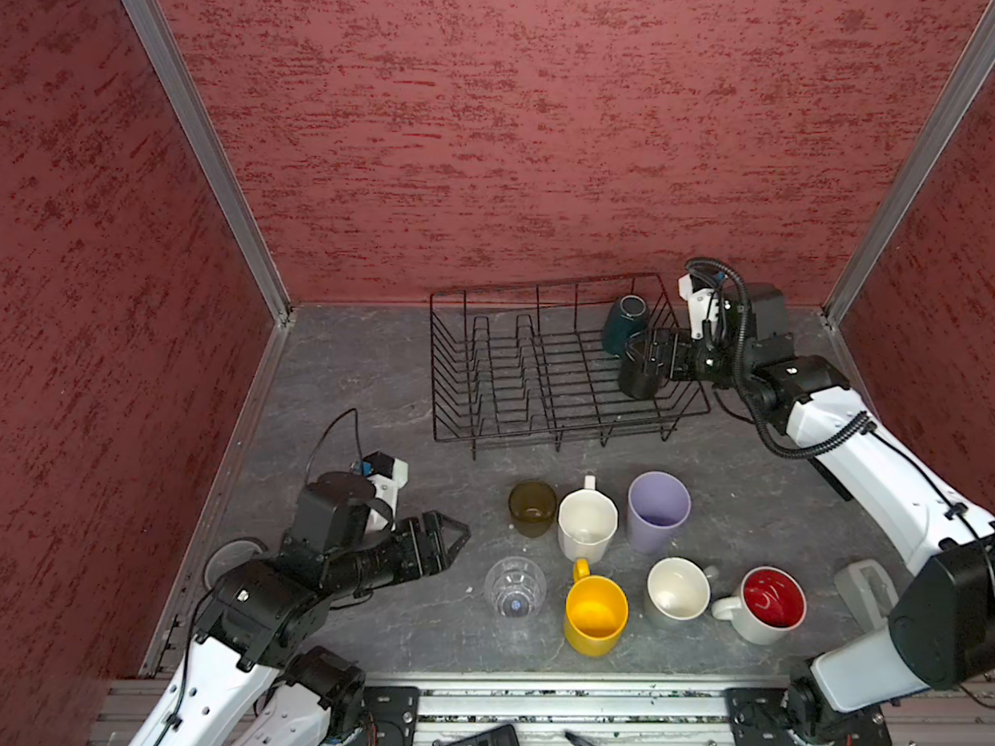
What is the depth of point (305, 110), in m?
0.940
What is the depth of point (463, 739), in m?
0.733
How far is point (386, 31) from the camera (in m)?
0.845
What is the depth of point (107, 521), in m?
0.765
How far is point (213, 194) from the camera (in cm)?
102.2
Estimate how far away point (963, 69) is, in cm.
87.6
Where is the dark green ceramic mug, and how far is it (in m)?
(631, 315), 1.050 m
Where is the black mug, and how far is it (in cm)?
(644, 383), 105.7 cm
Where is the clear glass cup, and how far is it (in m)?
(515, 587), 0.857 m
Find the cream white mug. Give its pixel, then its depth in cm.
(678, 587), 82.2 cm
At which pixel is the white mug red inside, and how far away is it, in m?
(772, 601), 0.838 m
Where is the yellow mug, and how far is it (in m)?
(596, 608), 0.833 m
